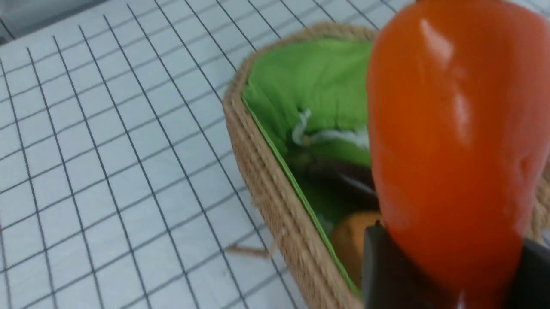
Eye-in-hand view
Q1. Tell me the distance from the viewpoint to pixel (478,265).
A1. 9.3 cm

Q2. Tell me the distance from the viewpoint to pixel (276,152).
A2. 31.6 cm

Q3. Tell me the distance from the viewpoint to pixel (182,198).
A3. 44.3 cm

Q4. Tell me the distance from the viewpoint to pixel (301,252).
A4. 27.0 cm

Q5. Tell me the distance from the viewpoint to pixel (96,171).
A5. 47.4 cm

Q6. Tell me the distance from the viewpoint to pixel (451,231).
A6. 8.9 cm

